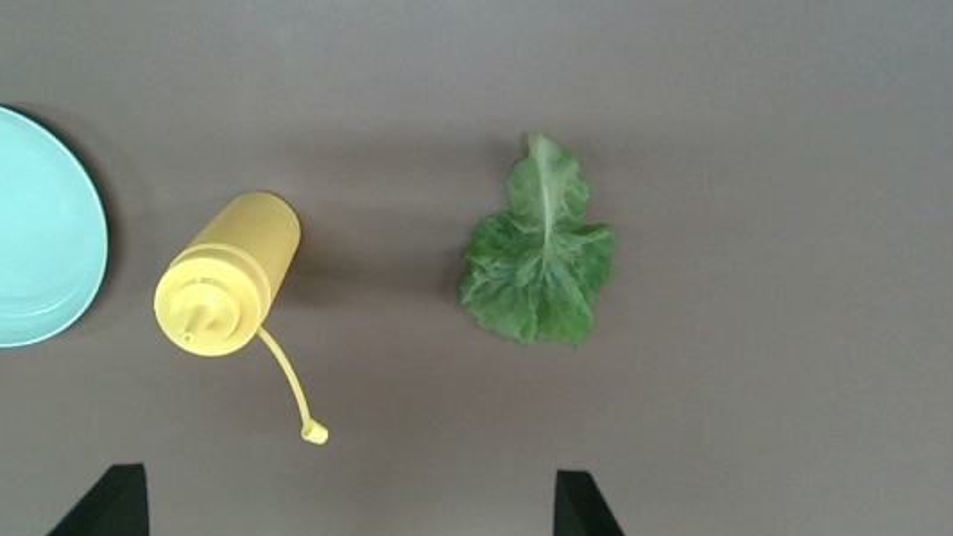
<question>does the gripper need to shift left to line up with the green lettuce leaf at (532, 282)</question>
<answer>No.</answer>
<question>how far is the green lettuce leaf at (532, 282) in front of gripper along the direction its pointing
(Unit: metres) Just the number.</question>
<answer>0.378</answer>
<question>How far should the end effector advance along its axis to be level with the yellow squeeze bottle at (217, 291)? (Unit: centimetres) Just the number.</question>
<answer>22.5</answer>
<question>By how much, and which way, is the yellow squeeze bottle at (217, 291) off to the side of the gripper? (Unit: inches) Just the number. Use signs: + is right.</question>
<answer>-3.6</answer>
